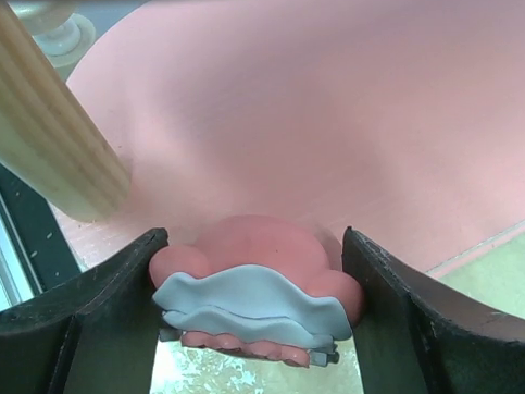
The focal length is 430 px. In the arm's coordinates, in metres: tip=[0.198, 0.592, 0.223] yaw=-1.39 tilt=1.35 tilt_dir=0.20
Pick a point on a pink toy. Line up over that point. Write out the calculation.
Pink toy: pixel (254, 290)
Spot straight below the gripper: (255, 233)
Offset right in the picture: about 0.002 m
Offset up in the picture: about -0.029 m
Picture right, in the arm's axes = (cos(yaw), sin(yaw)) = (cos(-1.39), sin(-1.39)) = (0.180, -0.984)
Picture up, in the arm's axes = (-sin(yaw), cos(yaw)) = (0.984, 0.180)
Move = offset right * picture right + offset up * picture up = 0.002 * (0.180, -0.984) + (-0.029) * (0.984, 0.180) = (-0.028, -0.007) m
Goal = tip + move = (0.198, 0.592) + (-0.028, -0.007) = (0.170, 0.585) m
Length of the move = sqrt((-0.028)^2 + (-0.007)^2) = 0.029 m
Lined up already (within 0.02 m)? 0.029 >= 0.02, so no
